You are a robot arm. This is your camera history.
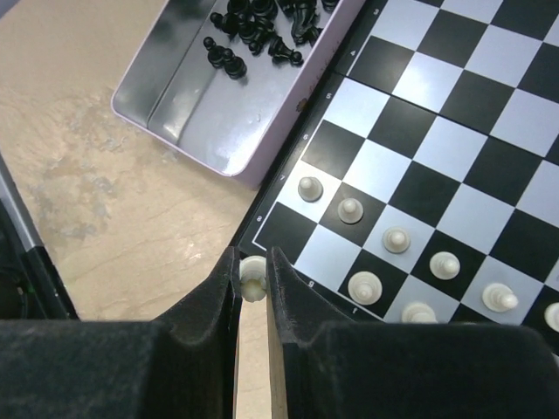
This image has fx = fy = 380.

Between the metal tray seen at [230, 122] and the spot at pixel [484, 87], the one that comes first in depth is the spot at pixel [484, 87].
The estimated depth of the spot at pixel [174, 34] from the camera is 29 centimeters.
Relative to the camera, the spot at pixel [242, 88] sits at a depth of 29 centimeters.
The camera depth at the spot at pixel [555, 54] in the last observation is 23 centimeters.
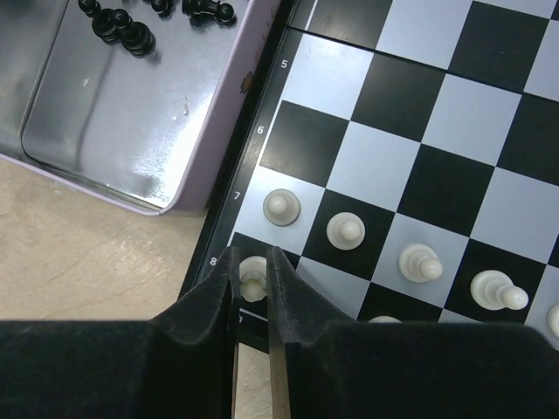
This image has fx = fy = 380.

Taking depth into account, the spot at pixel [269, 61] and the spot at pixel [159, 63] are 6 centimeters apart.
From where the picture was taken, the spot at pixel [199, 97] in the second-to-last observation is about 30 centimeters away.
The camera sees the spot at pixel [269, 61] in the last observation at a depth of 18 centimeters.
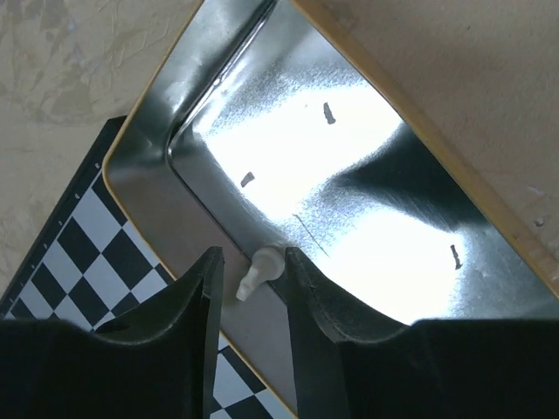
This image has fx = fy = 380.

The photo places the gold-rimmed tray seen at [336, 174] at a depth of 17 centimeters.
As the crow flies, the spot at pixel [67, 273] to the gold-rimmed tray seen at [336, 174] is 21 centimeters.
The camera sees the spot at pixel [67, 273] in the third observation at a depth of 26 centimeters.
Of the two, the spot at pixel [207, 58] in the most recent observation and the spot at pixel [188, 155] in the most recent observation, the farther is the spot at pixel [188, 155] in the most recent observation.
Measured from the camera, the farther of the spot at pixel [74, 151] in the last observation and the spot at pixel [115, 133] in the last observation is the spot at pixel [74, 151] in the last observation.
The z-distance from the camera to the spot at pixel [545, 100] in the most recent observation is 14 centimeters.
